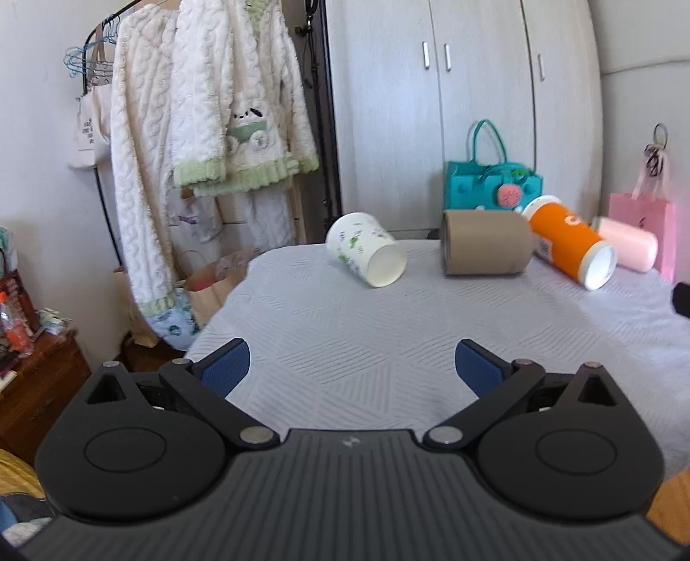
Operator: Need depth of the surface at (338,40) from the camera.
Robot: 84.9 centimeters
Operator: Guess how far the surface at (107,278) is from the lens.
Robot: 109.9 centimeters
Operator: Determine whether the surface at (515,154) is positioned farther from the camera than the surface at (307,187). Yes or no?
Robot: no
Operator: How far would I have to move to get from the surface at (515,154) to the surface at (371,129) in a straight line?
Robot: 50.7 centimeters
